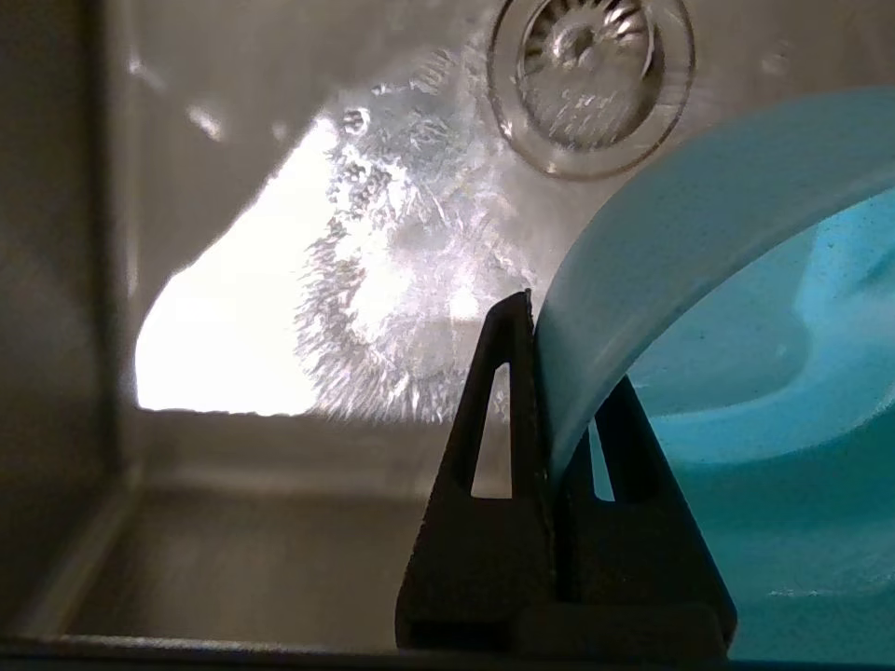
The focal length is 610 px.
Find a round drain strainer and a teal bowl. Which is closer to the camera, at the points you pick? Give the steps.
Round drain strainer: pixel (592, 57), depth ~ 30.9 cm
Teal bowl: pixel (812, 280), depth ~ 14.0 cm
Depths: 14.0 < 30.9
Closer to the camera: teal bowl
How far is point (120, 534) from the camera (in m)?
0.314
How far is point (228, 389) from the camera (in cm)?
33.7
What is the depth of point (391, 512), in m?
0.362
